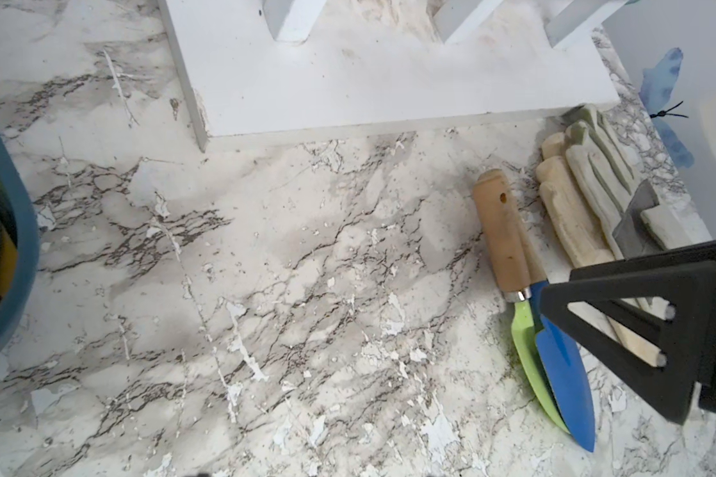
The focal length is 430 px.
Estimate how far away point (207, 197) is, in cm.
25.3
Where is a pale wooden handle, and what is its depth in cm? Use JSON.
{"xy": [491, 192], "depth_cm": 32.2}
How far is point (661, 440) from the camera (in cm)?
37.0
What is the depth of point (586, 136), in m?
0.414
